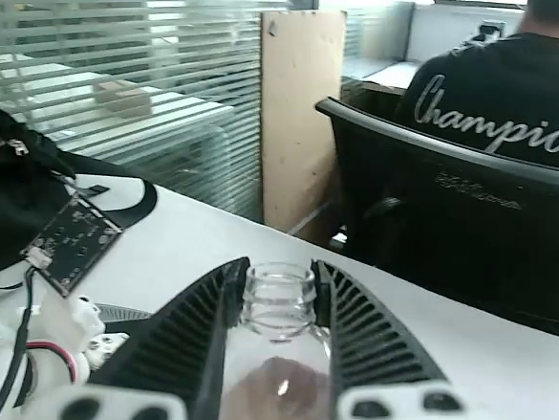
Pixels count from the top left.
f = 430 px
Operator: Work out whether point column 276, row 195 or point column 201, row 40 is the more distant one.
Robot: point column 276, row 195
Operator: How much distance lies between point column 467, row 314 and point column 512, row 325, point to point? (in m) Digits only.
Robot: 0.04
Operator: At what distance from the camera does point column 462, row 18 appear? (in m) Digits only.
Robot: 2.02
